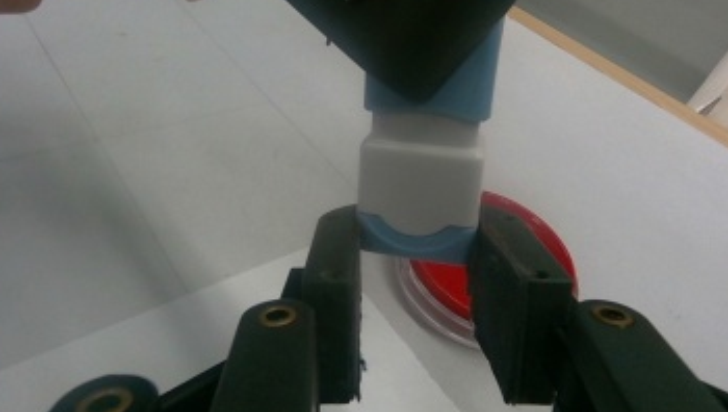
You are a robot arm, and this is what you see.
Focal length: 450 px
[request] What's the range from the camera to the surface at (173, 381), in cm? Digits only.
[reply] 14.2
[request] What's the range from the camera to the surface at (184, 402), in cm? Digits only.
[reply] 6.4
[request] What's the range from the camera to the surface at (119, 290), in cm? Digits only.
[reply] 16.1
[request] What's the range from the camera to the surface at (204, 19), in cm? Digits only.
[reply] 31.2
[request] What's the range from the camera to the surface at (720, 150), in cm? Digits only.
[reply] 33.1
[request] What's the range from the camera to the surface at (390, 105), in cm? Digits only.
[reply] 9.0
